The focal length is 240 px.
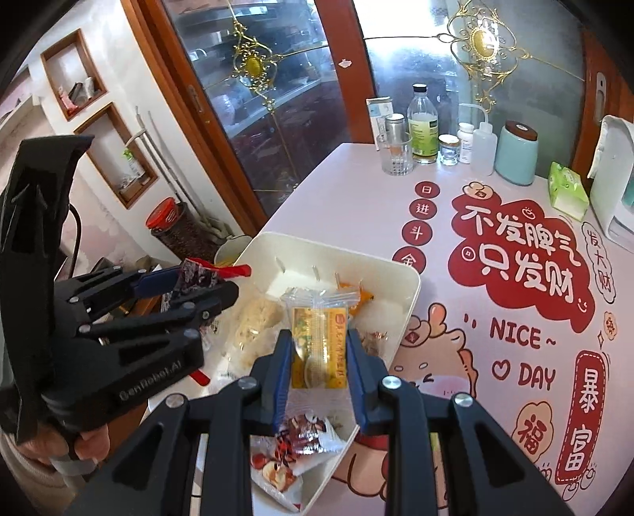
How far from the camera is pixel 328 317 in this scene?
117 millimetres

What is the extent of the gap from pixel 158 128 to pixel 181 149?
196 mm

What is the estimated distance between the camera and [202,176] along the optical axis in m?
1.102

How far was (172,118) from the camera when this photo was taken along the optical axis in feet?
2.688

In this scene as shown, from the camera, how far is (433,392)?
0.791 feet

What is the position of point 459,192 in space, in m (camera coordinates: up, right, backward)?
(0.168, 0.292, -0.422)

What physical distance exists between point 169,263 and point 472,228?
156.5 centimetres

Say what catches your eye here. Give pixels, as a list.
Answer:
- clear-wrapped yellow snack bar [319, 345]

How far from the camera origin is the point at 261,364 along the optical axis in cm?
9.2

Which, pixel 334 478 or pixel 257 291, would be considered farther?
pixel 257 291

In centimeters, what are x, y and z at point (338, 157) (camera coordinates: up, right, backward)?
(31.3, 5.7, -60.4)

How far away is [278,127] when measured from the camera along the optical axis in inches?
30.07

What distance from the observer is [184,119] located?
0.773 metres

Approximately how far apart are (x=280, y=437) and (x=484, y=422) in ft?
0.716

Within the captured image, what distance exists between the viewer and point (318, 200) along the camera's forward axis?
0.506 meters

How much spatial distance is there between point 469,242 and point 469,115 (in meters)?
0.363

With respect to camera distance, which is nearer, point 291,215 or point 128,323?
point 128,323

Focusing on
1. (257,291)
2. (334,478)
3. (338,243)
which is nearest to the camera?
(334,478)
